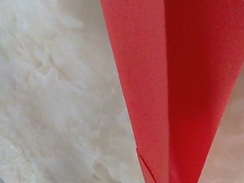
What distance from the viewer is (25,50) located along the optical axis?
0.22 meters

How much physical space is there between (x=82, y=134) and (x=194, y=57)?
14.4 centimetres

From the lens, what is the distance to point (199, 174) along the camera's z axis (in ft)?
0.49

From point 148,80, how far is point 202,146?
0.04 metres

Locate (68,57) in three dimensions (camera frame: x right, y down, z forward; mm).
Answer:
(-32, -21, 180)

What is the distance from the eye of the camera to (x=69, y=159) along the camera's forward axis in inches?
11.29

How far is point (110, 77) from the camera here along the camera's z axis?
16.1 cm

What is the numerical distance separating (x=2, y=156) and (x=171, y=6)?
1.640 ft

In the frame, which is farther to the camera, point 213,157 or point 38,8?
point 38,8

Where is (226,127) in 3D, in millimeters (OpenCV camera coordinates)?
(46, 16, 118)

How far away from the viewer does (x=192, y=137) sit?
0.13 m

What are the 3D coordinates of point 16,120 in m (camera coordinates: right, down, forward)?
(-0.119, 0.034, 0.338)

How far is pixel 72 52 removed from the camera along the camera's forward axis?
17.4 centimetres

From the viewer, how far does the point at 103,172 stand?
0.24 m

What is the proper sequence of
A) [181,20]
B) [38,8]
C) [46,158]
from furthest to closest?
[46,158] > [38,8] > [181,20]

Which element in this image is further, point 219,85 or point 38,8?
point 38,8

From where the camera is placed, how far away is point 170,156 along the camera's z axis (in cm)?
14.8

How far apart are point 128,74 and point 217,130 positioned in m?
0.05

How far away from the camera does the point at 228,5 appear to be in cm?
9.0

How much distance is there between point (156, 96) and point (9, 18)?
128 mm

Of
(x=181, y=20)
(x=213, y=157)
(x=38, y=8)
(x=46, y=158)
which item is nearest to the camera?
(x=181, y=20)

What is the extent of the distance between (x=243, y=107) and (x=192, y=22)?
3.9 cm
